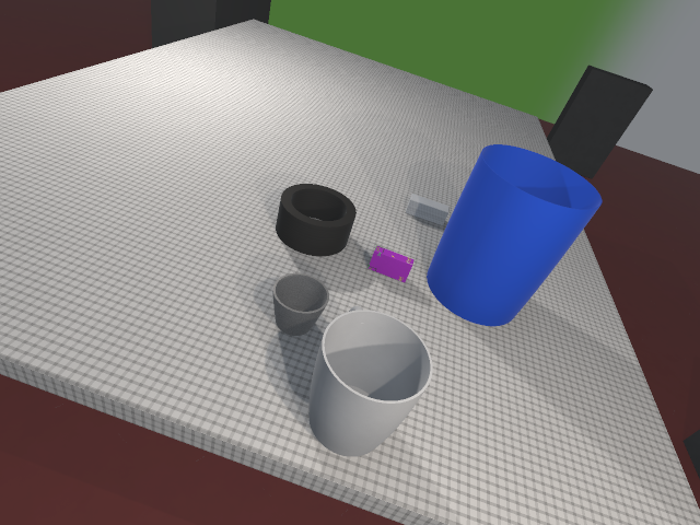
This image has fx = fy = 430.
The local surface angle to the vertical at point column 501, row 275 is 1°.
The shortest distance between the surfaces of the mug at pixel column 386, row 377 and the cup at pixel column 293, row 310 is 3 centimeters.
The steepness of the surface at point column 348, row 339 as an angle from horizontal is 87°.
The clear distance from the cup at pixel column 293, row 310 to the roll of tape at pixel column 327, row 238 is 9 centimeters.
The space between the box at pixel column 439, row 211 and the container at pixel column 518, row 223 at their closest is 9 centimeters.
